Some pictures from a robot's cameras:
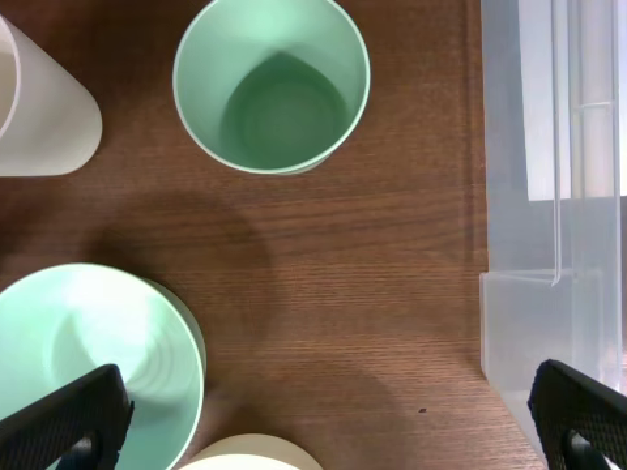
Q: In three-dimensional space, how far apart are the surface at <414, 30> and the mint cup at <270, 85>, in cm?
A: 9.2 centimeters
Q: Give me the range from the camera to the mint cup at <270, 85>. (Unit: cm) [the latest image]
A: 24.6 centimeters
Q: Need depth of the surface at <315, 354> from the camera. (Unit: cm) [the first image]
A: 25.5 centimeters
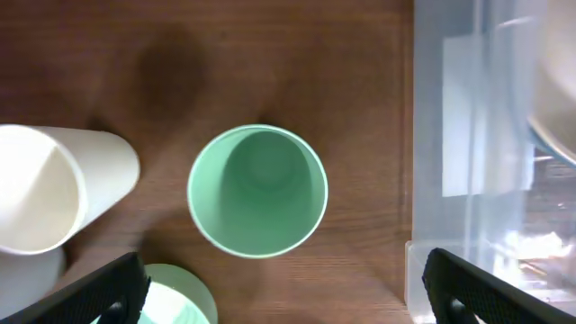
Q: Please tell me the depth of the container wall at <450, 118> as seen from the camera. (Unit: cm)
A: 23.3 centimeters
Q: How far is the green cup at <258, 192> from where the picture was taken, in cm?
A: 24.7 centimeters
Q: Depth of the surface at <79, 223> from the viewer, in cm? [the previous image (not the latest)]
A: 26.1 centimeters
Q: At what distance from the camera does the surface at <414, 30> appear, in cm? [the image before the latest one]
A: 24.9 centimeters
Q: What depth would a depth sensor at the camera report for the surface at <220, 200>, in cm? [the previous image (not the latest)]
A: 25.6 centimeters
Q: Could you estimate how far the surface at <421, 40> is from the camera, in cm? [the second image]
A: 22.4 centimeters
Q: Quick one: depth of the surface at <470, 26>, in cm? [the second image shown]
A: 22.0 centimeters
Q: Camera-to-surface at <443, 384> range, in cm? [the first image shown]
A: 25.1 centimeters
